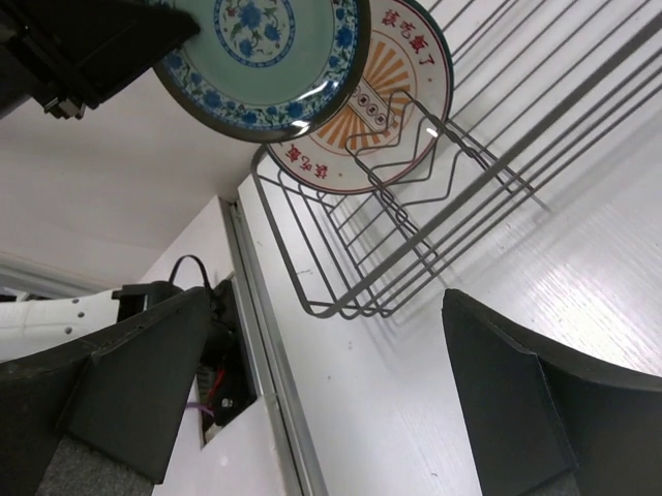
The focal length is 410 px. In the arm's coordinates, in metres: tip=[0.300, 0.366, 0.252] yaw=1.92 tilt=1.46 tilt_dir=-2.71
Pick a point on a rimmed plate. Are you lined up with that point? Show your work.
Rimmed plate: at (410, 54)
Spot straight below the gripper: (524, 398)
Offset right in the picture ≈ -0.003 m
Offset up in the picture ≈ 0.300 m
Picture right, in the arm's axes = (cos(yaw), sin(yaw)) = (cos(1.92), sin(1.92)) = (-0.342, 0.940)
Picture up, in the arm's axes = (-sin(yaw), cos(yaw)) = (-0.940, -0.342)
Move = offset right · picture right + offset up · picture up = -0.003 · (-0.342, 0.940) + 0.300 · (-0.940, -0.342) = (-0.281, -0.105) m
New position = tip + move = (0.300, 0.366) + (-0.281, -0.105) = (0.019, 0.261) m
Length of the move = √((-0.281)² + (-0.105)²) = 0.300 m
Lined up (within 0.02 m)? 0.300 ≥ 0.02, so no
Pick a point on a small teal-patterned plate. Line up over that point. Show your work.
Small teal-patterned plate: at (270, 69)
Spot straight below the gripper: (524, 398)
Offset right in the picture ≈ -0.054 m
Offset up in the picture ≈ 0.186 m
Picture right, in the arm's axes = (cos(yaw), sin(yaw)) = (cos(1.92), sin(1.92)) = (-0.342, 0.940)
Picture up, in the arm's axes = (-sin(yaw), cos(yaw)) = (-0.940, -0.342)
Move = offset right · picture right + offset up · picture up = -0.054 · (-0.342, 0.940) + 0.186 · (-0.940, -0.342) = (-0.156, -0.114) m
New position = tip + move = (0.300, 0.366) + (-0.156, -0.114) = (0.144, 0.252) m
Length of the move = √((-0.156)² + (-0.114)²) = 0.193 m
Lined up already (within 0.02 m)? 0.193 ≥ 0.02, so no
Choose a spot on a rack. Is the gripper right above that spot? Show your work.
Rack: at (557, 76)
Spot straight below the gripper: (524, 398)
Offset right in the picture ≈ 0.101 m
Offset up in the picture ≈ 0.278 m
Picture right, in the arm's axes = (cos(yaw), sin(yaw)) = (cos(1.92), sin(1.92)) = (-0.342, 0.940)
Picture up, in the arm's axes = (-sin(yaw), cos(yaw)) = (-0.940, -0.342)
Move = offset right · picture right + offset up · picture up = 0.101 · (-0.342, 0.940) + 0.278 · (-0.940, -0.342) = (-0.296, 0.000) m
New position = tip + move = (0.300, 0.366) + (-0.296, 0.000) = (0.004, 0.366) m
Length of the move = √((-0.296)² + 0.000²) = 0.296 m
Lined up (within 0.02 m)? 0.296 ≥ 0.02, so no
